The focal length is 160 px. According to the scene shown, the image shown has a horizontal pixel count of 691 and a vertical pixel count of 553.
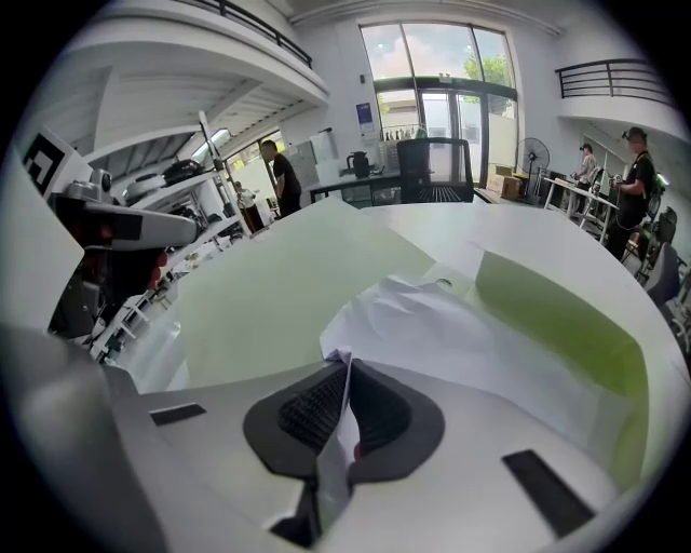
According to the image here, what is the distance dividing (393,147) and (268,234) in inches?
62.09

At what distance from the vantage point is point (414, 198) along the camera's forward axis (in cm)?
105.2

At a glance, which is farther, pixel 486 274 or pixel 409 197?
pixel 409 197

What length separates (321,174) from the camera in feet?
12.19

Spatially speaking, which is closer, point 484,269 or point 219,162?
point 484,269

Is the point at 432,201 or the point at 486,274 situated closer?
the point at 486,274

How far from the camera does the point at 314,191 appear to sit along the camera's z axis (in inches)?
55.13

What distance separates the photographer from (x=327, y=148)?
3.37m

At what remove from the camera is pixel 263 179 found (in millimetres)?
4455

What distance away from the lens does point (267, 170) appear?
425.3 cm

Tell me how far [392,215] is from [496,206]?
0.32 m

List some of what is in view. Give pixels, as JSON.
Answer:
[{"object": "white sheet", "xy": [432, 331]}]

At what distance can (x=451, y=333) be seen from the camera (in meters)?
0.14

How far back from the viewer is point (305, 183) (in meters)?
3.89

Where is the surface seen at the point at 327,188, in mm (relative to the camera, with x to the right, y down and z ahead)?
(-218, -806, 1356)

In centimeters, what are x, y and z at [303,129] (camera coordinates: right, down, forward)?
(-124.2, -386.2, 328.4)

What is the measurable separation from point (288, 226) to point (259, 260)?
0.09 metres

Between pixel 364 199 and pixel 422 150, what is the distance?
3.35 meters
